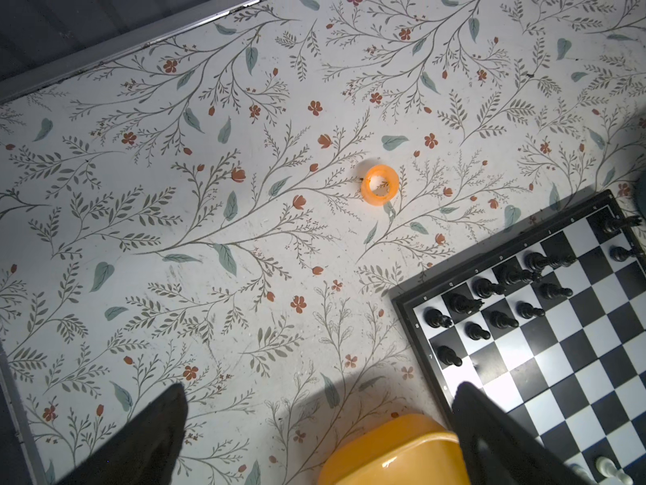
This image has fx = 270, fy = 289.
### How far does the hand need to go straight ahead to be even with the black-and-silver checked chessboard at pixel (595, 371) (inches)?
5.3 in or so.

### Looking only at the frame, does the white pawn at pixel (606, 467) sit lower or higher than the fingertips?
In the frame, the white pawn at pixel (606, 467) appears lower than the fingertips.

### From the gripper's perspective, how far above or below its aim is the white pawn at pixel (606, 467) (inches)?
A correction of 8.6 in down.

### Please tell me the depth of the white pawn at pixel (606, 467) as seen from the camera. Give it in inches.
Estimated at 10.6 in.

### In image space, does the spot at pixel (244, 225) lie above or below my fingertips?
The spot at pixel (244, 225) appears above the fingertips in the photo.

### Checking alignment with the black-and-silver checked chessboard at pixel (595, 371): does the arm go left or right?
Going by the photo, right.

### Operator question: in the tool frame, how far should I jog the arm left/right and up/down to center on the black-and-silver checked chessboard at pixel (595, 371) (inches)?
Move 11.5 in right and 6.1 in down.

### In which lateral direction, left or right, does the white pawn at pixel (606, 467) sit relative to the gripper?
Right!

